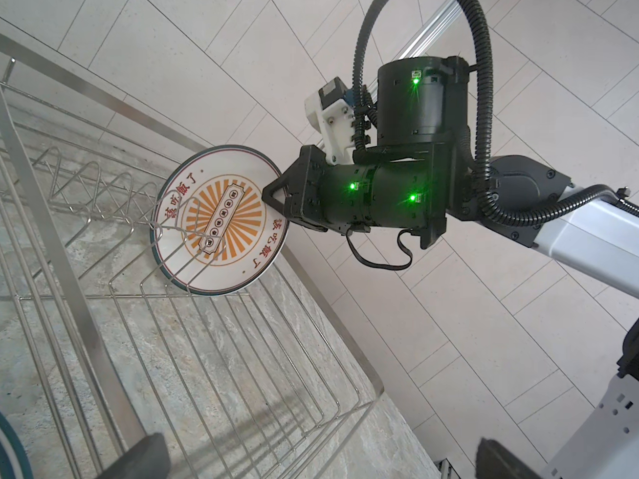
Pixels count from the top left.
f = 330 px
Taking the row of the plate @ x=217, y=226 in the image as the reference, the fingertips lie below it.
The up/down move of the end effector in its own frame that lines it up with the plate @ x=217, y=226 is 54 mm down.
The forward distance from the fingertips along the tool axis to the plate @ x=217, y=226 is 322 mm.
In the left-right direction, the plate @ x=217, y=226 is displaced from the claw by 123 mm left.
